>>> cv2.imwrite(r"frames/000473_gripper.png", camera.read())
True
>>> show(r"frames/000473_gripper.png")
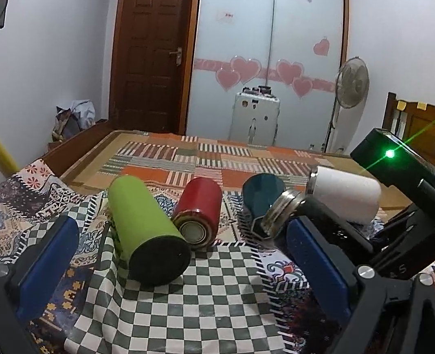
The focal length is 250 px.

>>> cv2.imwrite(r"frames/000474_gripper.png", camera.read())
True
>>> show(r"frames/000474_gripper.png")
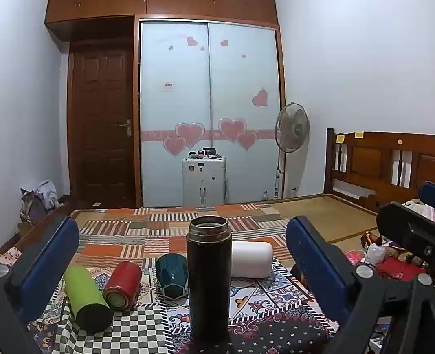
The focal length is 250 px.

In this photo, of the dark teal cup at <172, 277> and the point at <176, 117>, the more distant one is the point at <176, 117>.
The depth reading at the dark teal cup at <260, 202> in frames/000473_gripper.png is 13.6 inches.
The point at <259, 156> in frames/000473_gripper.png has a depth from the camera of 52.9 inches.
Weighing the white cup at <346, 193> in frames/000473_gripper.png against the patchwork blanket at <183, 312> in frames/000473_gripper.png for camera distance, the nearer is the patchwork blanket.
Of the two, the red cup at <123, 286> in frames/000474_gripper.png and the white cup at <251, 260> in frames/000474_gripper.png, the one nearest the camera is the red cup.
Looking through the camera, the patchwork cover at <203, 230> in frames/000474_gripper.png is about 12.6 inches away.
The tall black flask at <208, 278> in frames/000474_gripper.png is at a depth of 12.7 inches.
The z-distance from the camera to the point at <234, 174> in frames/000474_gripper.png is 101.9 inches.
